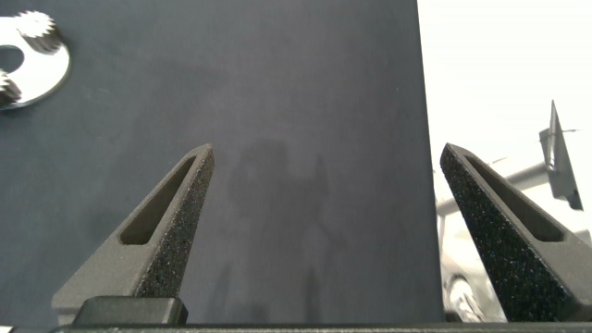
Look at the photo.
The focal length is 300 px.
[request] Using depth, how far is the surface at (36, 61) from the disc at (42, 70) (m)? Return JSON.
[reply] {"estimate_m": 0.016}
[request] Along the viewing direction, how far away is the surface at (66, 187) (m)? Return JSON.
[reply] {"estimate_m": 0.345}
[request] what is distance between the surface at (328, 211) and the surface at (370, 123)
Report lengths in m. Return JSON.
[reply] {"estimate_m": 0.157}
[request] Seen from the camera, which is farther off, the surface at (328, 211) or the surface at (370, 123)? Return JSON.
[reply] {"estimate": "surface at (370, 123)"}
[request] How far do you reckon the surface at (72, 89) is from the surface at (289, 310) (m)? Return JSON.
[reply] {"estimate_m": 0.392}
